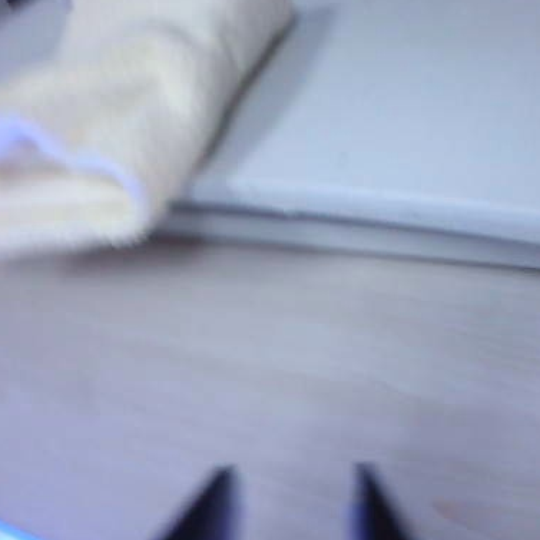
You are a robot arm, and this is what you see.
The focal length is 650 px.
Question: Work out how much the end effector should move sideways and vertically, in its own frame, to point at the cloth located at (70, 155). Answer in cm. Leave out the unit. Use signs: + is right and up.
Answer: [-13.3, -5.5]

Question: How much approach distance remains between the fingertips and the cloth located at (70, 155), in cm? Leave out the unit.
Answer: 21.5

